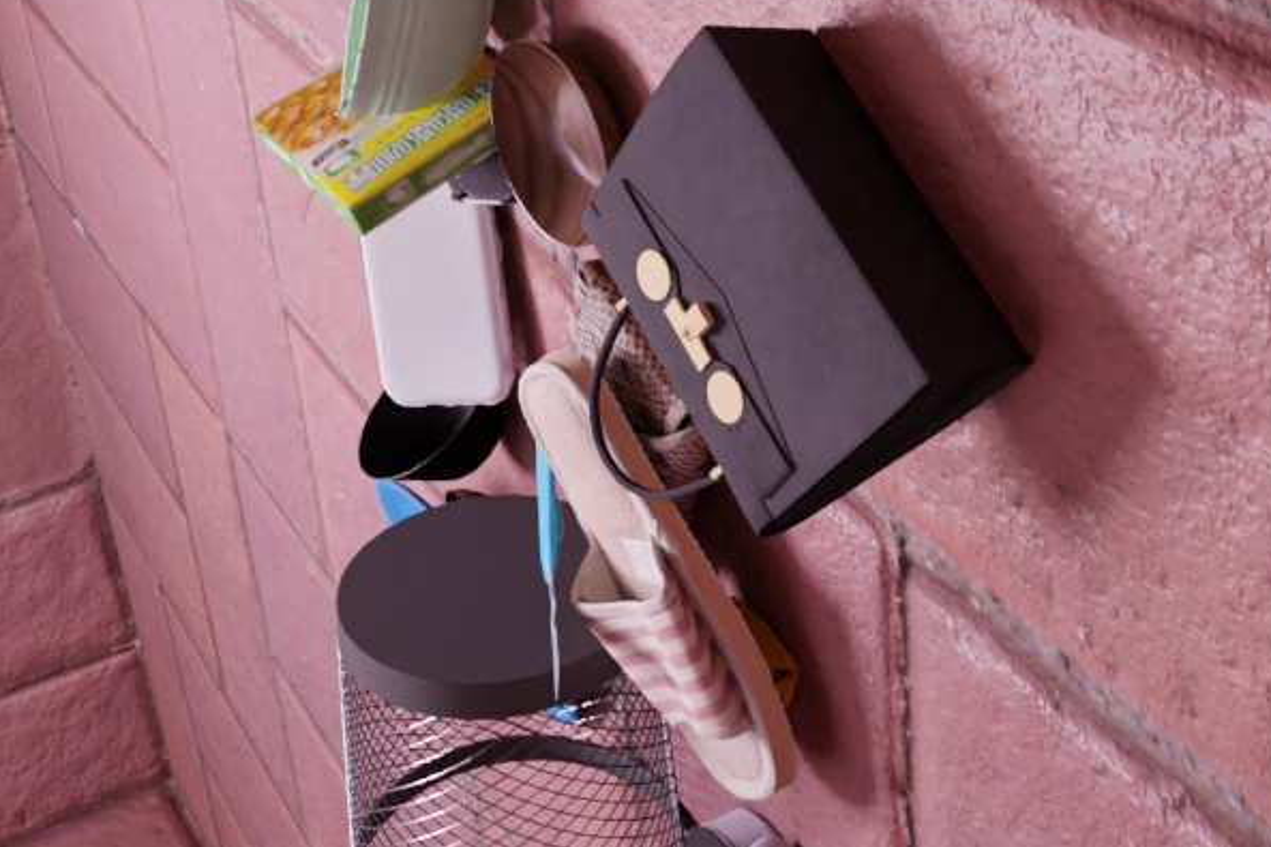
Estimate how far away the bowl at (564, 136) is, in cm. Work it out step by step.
Opposite edges: (554, 48), (554, 240)
Physical span across the line of sight ≈ 10.6 cm
Apparent span = 240 − 48 = 192 px
Focal length ≈ 1970 px
Distance from the camera = focal length × physical span ÷ apparent span = 1970 × 10.6 ÷ 192 = 108.8 cm
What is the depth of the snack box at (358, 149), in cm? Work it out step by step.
Opposite edges: (302, 180), (491, 57)
Physical span across the line of sight ≈ 13.7 cm
Apparent span = √((491 − 302)² + (180 − 57)²) = 225 px
Distance from the camera = focal length × physical span ÷ apparent span = 1970 × 13.7 ÷ 225 = 120.0 cm
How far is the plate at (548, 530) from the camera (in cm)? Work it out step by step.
Opposite edges: (376, 481), (577, 718)
Physical span across the line of sight ≈ 22.5 cm
Apparent span = √((577 − 376)² + (718 − 481)²) = 311 px
Distance from the camera = focal length × physical span ÷ apparent span = 1970 × 22.5 ÷ 311 = 142.5 cm
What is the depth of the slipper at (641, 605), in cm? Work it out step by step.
Opposite edges: (521, 378), (769, 798)
Physical span across the line of sight ≈ 26.3 cm
Apparent span = √((769 − 521)² + (798 − 378)²) = 488 px
Distance from the camera = focal length × physical span ÷ apparent span = 1970 × 26.3 ÷ 488 = 106.2 cm
